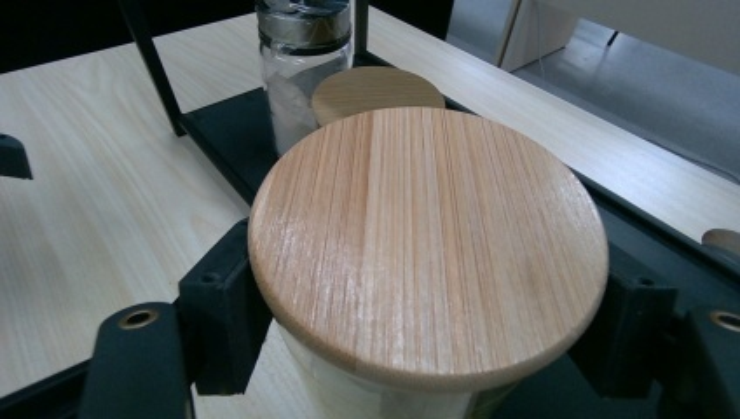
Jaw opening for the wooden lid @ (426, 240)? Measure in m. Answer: 0.07 m.
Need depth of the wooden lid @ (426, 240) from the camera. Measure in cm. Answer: 7 cm.
